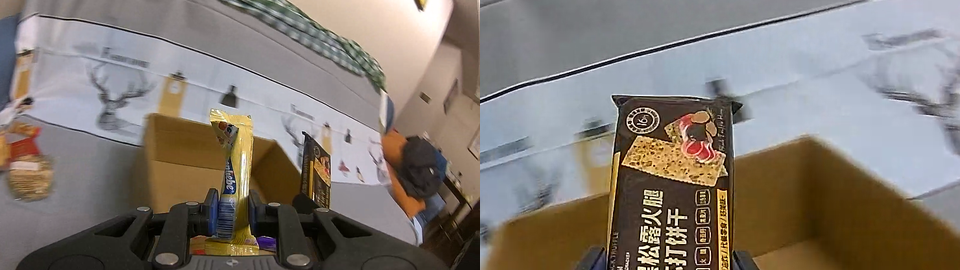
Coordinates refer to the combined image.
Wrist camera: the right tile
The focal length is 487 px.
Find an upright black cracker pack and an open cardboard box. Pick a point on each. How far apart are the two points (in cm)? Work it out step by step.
Upright black cracker pack: at (671, 204), depth ≈ 14.5 cm
Open cardboard box: at (901, 224), depth ≈ 28.3 cm
Offset across the image ≈ 15.1 cm
Depth offset = 28.3 − 14.5 = 13.8 cm
Total distance = √(offset across the image² + depth offset²) = √(15.1² + 13.8²) = 20.5 cm
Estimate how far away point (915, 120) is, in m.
0.591
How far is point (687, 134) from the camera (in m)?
0.165
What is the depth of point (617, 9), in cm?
63.3
